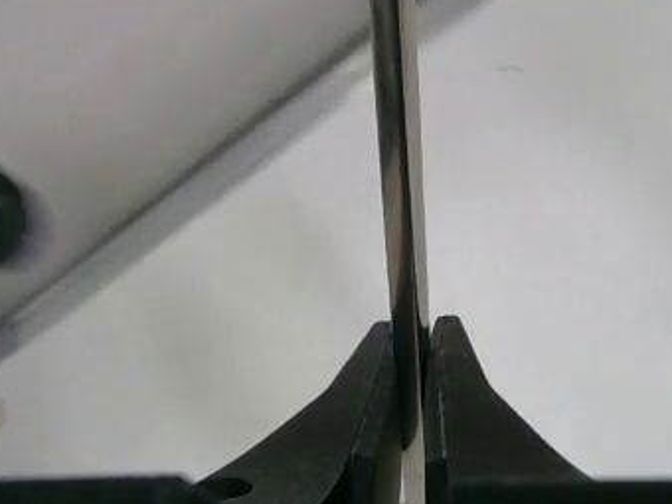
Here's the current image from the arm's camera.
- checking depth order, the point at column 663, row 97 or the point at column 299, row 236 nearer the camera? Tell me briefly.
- It's the point at column 663, row 97.
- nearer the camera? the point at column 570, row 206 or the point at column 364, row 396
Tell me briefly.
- Pretty sure it's the point at column 364, row 396.
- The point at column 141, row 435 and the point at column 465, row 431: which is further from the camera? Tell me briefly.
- the point at column 141, row 435
